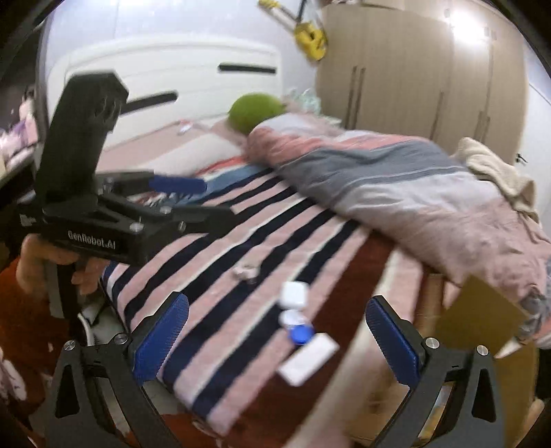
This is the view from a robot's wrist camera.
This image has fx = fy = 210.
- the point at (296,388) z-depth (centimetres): 21.9
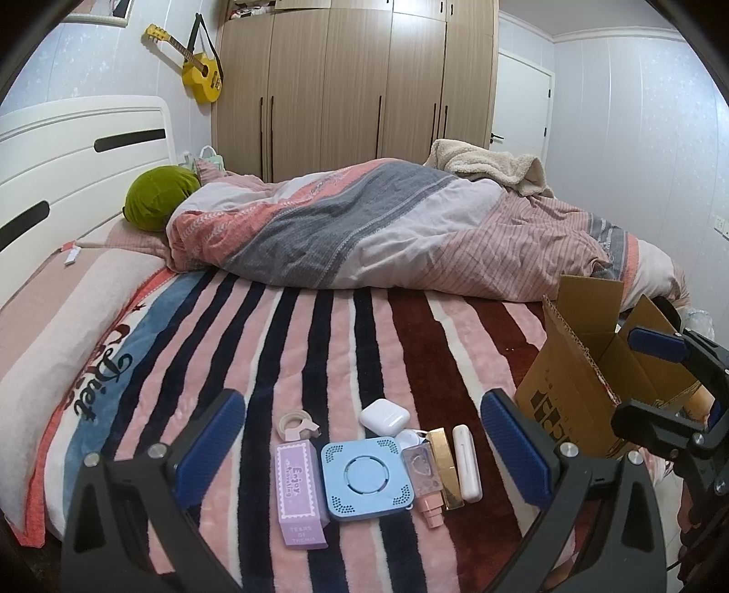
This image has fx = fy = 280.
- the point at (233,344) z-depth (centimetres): 38.1
